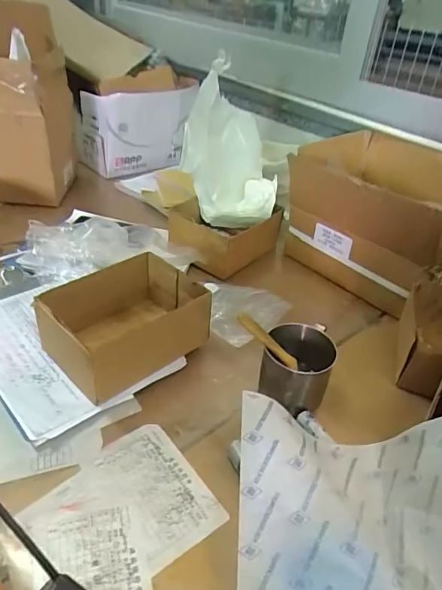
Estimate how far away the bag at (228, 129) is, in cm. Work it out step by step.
Endpoints: (211, 64), (269, 216)
Actual span ≈ 30.6 cm
Span in the image = √((269 − 211)² + (216 − 64)²) = 163 px
Focal length ≈ 450 px
Depth = focal length × actual span ÷ span in the image = 450 × 30.6 ÷ 163 = 84.5 cm
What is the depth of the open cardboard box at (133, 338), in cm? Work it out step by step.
Endpoints: (59, 368), (202, 285)
Actual span ≈ 23.2 cm
Span in the image = √((202 − 59)² + (368 − 285)²) = 165 px
Depth = focal length × actual span ÷ span in the image = 450 × 23.2 ÷ 165 = 63.3 cm
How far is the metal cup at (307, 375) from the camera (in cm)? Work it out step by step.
Endpoints: (317, 326), (289, 413)
Actual span ≈ 11.8 cm
Span in the image = √((317 − 289)² + (413 − 326)²) = 91 px
Depth = focal length × actual span ÷ span in the image = 450 × 11.8 ÷ 91 = 58.4 cm
